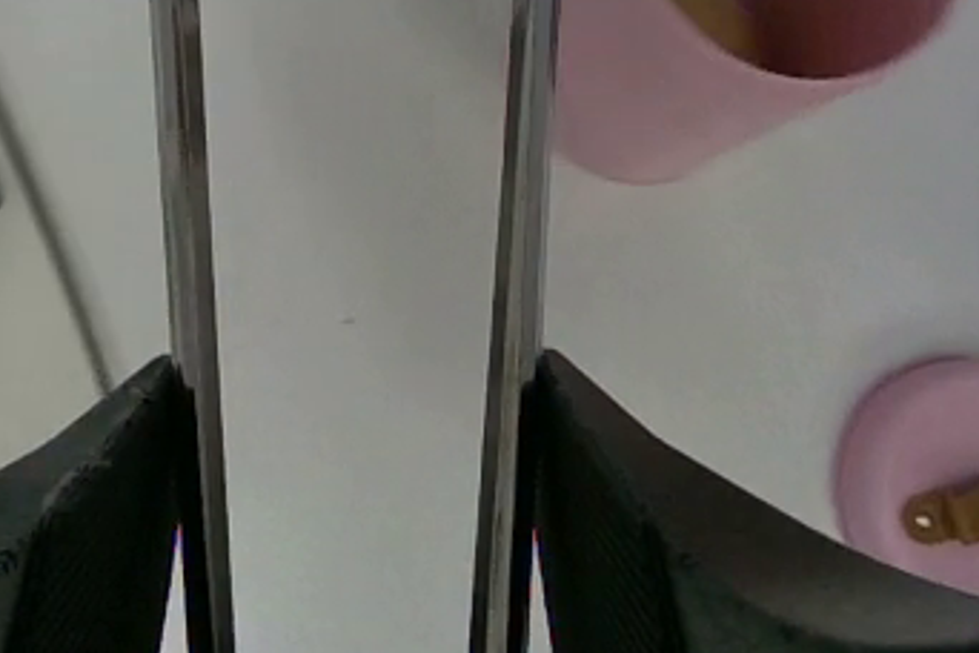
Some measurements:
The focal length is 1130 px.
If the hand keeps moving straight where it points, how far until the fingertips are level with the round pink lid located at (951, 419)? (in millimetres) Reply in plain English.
The forward offset of the round pink lid located at (951, 419) from the gripper's fingertips along the gripper's pointing direction is 147 millimetres.

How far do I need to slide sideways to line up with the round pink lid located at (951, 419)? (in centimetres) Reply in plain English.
The lateral shift required before the jaws line up with the round pink lid located at (951, 419) is 23.9 centimetres to the right.

